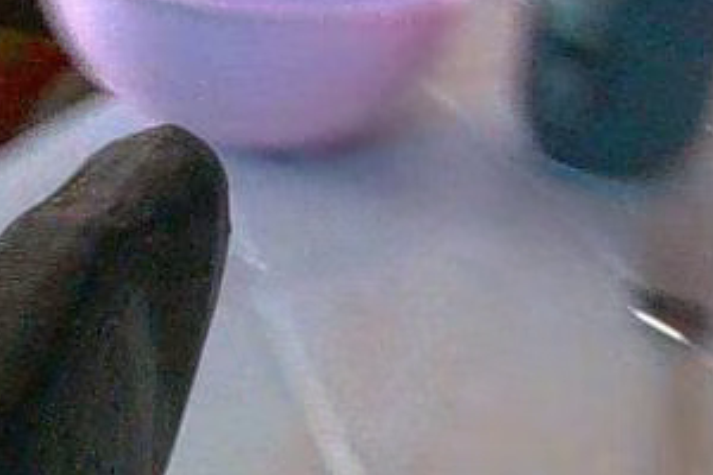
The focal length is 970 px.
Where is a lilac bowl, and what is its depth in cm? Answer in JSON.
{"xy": [200, 29], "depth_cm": 26.1}
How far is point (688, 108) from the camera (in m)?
0.330
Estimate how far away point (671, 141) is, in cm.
33.8
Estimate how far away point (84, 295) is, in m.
0.068
